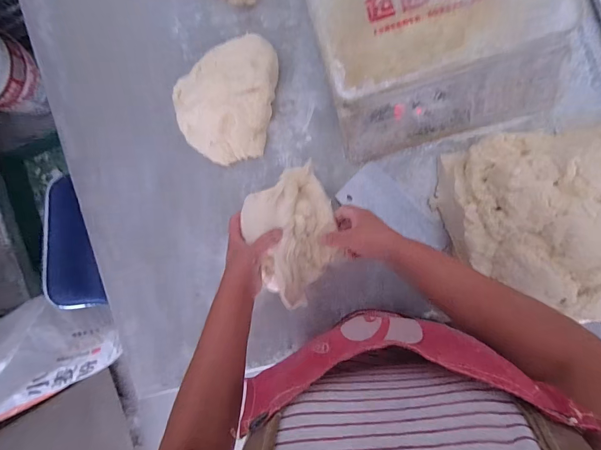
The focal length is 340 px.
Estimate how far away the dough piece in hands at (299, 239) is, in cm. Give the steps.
Edge pixels: (259, 191), (304, 304)
Actual size: about 18.3 cm
Size in pixels = sqrt((304 - 259)^2 + (304 - 191)^2) = 122 px
Depth = focal length * actual size / size in pixels = 340 * 18.3 / 122 = 51.0 cm
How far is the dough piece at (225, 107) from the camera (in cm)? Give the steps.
Edge pixels: (227, 40), (227, 165)
Actual size: about 21.6 cm
Size in pixels = 165 - 40 = 125 px
Depth = focal length * actual size / size in pixels = 340 * 21.6 / 125 = 58.8 cm
